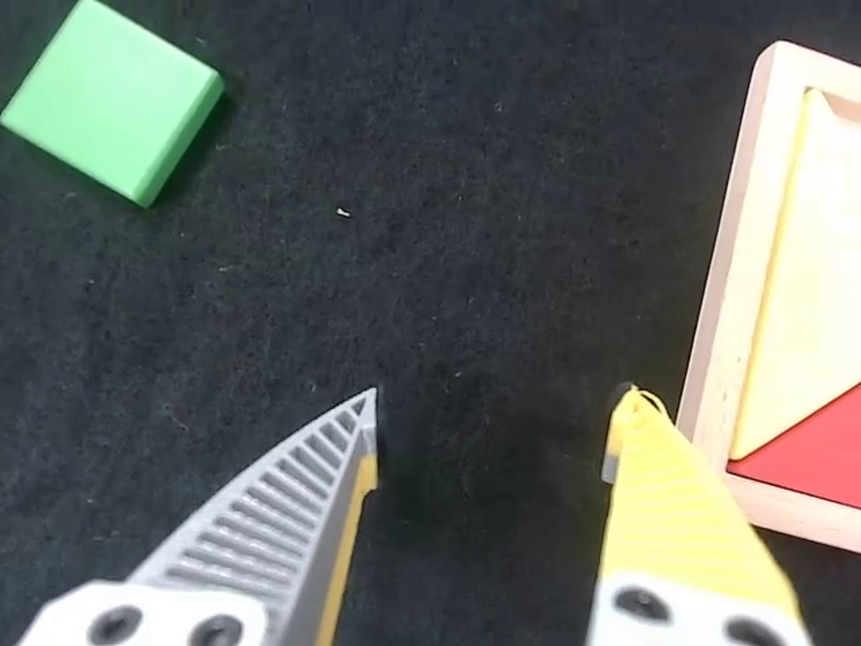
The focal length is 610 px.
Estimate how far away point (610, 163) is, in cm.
15.8
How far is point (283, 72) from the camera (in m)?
0.153
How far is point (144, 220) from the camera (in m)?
0.146
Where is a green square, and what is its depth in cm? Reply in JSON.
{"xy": [116, 101], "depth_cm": 14.1}
